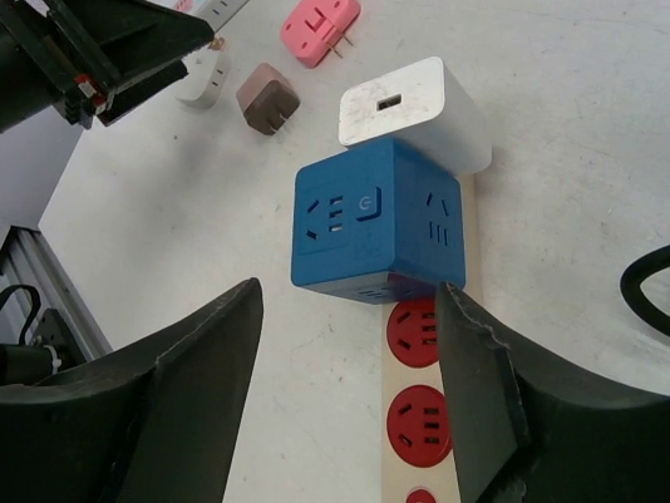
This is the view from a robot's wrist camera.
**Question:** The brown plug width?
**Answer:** For the brown plug, the width is 1.8 inches.

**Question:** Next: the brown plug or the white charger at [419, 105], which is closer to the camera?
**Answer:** When the brown plug and the white charger at [419, 105] are compared by distance to the camera, the closer is the white charger.

